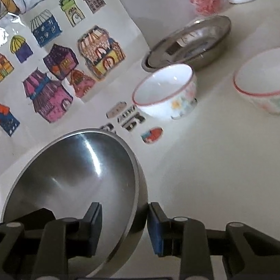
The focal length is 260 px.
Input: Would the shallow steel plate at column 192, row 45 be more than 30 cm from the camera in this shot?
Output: yes
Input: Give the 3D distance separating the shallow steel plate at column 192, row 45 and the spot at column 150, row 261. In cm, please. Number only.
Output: 36.5
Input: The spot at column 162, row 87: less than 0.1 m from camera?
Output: no
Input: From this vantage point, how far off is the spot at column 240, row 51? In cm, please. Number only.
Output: 34.9
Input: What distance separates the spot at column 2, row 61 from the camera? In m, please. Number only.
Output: 0.431
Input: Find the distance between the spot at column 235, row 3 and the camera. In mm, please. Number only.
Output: 500
